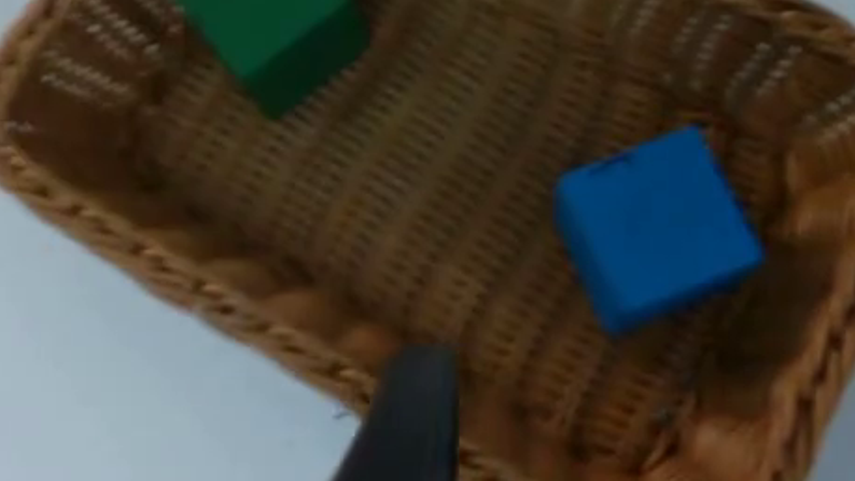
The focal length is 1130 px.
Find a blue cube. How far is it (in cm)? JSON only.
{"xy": [654, 228], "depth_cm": 36.6}
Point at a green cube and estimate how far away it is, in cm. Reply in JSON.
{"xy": [269, 2], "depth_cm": 40.0}
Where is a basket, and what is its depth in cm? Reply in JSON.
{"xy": [551, 32], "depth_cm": 44.5}
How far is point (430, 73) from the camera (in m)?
0.444
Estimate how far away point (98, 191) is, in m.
0.399
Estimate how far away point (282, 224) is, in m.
0.427
